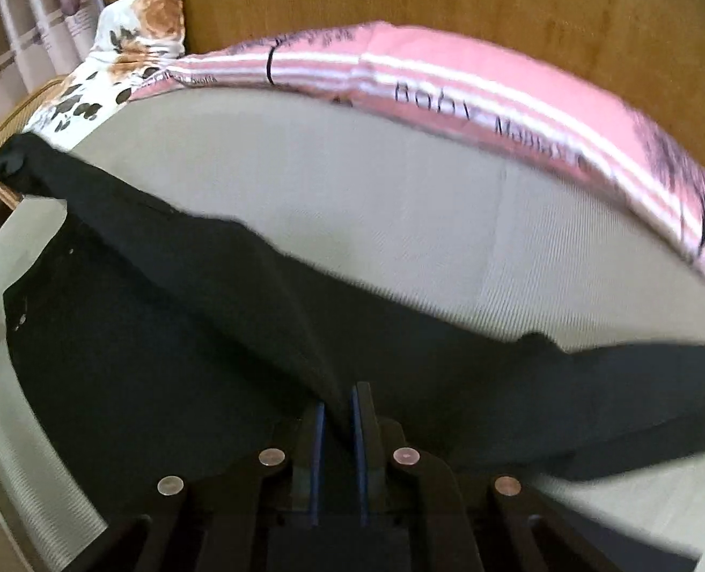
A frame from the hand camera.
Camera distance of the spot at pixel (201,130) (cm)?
~38 cm
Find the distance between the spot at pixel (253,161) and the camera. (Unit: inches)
~13 in
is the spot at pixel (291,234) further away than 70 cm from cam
Nope
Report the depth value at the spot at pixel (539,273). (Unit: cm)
~24 cm
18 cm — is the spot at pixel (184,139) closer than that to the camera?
Nope
